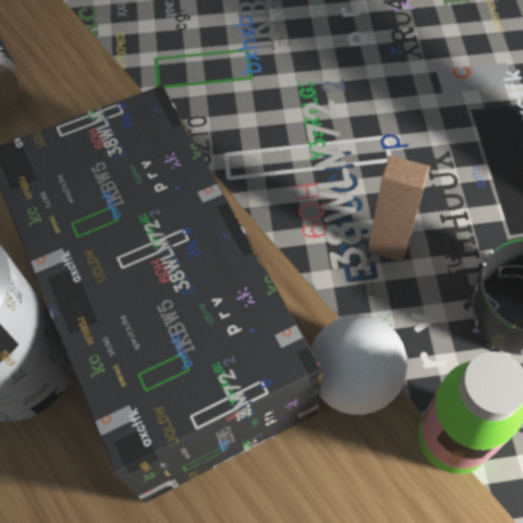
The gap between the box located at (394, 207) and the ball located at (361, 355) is 59 millimeters.
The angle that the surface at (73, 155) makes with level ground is 0 degrees.
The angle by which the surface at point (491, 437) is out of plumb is 24 degrees.
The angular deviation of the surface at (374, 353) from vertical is 74 degrees.
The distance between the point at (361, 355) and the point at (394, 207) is 93 millimeters.
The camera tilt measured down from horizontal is 62 degrees.
